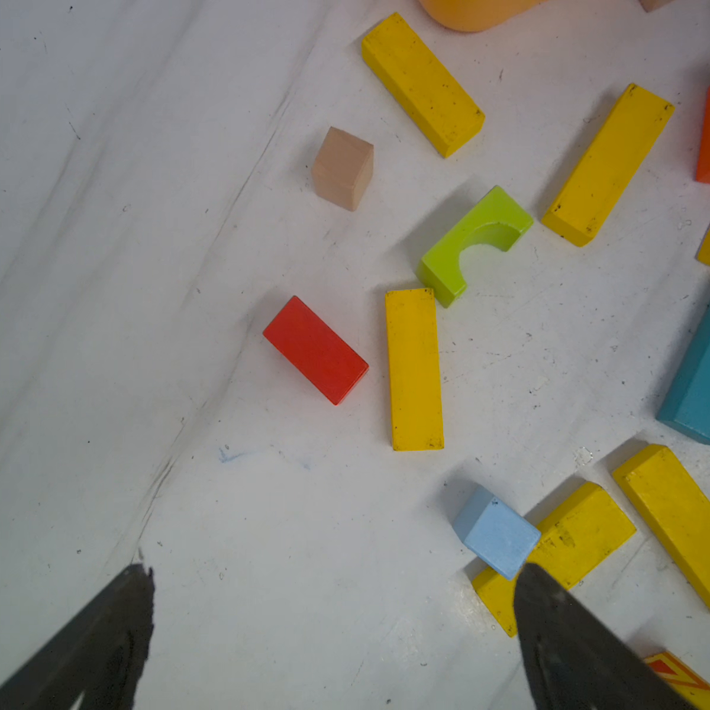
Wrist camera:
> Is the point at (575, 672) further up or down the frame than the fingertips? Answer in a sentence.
The point at (575, 672) is further down in the frame.
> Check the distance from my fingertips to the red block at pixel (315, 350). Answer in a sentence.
The distance from the fingertips to the red block at pixel (315, 350) is 5.7 inches.
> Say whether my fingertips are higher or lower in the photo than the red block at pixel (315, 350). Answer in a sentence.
In the photo, the fingertips appear lower than the red block at pixel (315, 350).
